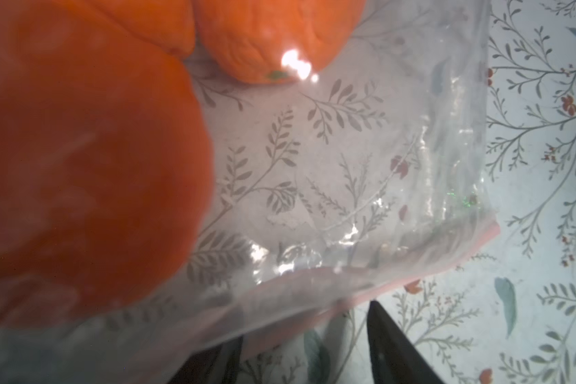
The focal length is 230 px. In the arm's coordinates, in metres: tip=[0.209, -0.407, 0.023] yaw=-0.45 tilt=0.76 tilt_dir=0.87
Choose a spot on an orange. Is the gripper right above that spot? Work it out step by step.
Orange: at (261, 17)
Spot straight below the gripper: (299, 307)
Error right in the picture ~ -0.023 m
Error up in the picture ~ 0.101 m
Picture right, in the arm's axes = (cos(yaw), sin(yaw)) = (cos(-0.45), sin(-0.45)) = (0.900, -0.435)
Picture up, in the arm's axes = (-sin(yaw), cos(yaw)) = (0.435, 0.900)
Move = error right * picture right + error up * picture up = -0.023 * (0.900, -0.435) + 0.101 * (0.435, 0.900) = (0.023, 0.101) m
Target = tip + move = (0.209, -0.407) + (0.023, 0.101) = (0.232, -0.306) m
Length of the move = sqrt(0.023**2 + 0.101**2) = 0.104 m
Lined up (within 0.02 m)? 0.104 >= 0.02, so no
